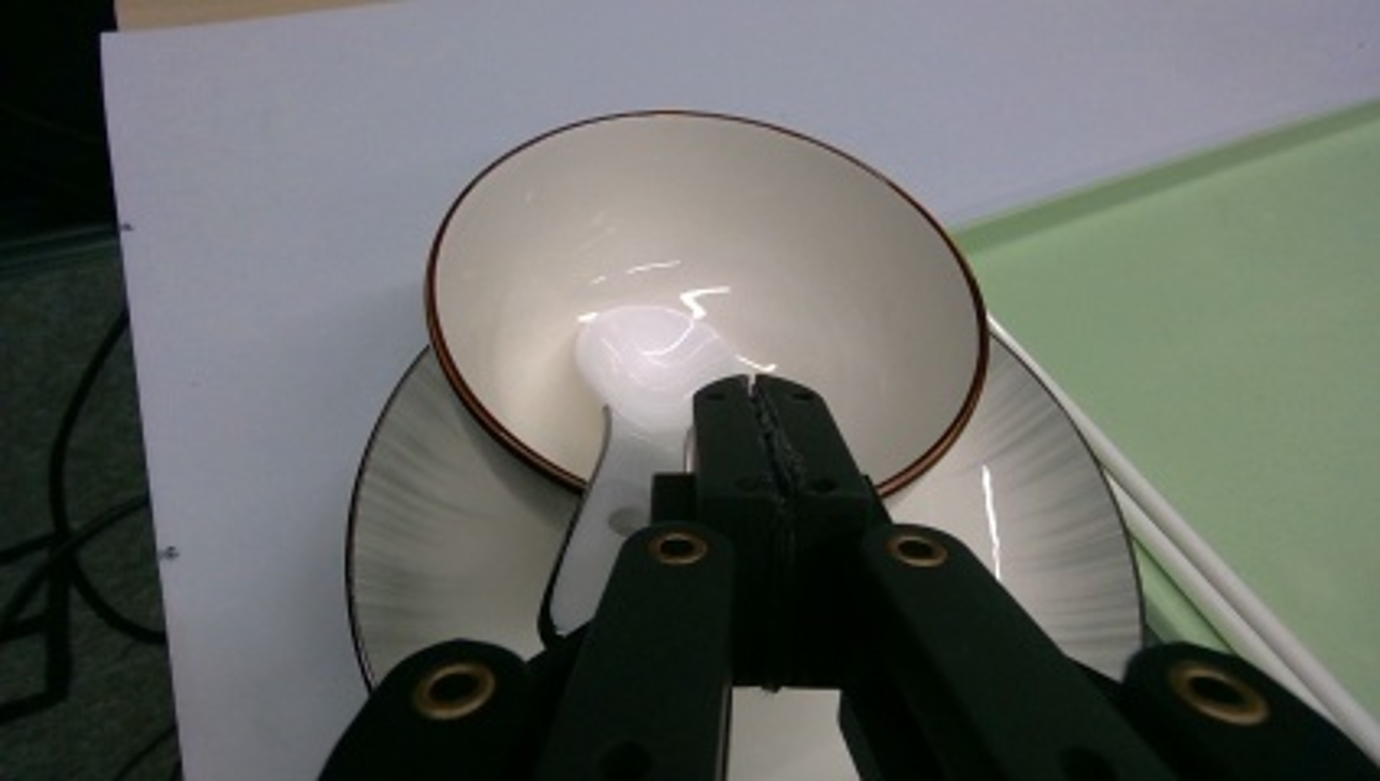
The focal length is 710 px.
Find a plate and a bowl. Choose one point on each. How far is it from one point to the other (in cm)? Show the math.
Plate: pixel (457, 512), depth ≈ 17.2 cm
Bowl: pixel (701, 216), depth ≈ 18.8 cm
Difference in the image plane ≈ 9.7 cm
Depth difference = 18.8 − 17.2 = 1.6 cm
Straight-line distance = √(difference in the image plane² + depth difference²) = √(9.7² + 1.6²) = 9.8 cm
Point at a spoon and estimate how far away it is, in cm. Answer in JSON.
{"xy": [629, 333], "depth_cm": 18.8}
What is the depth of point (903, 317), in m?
0.17
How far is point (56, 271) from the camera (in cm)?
105.6
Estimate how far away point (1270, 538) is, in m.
0.21
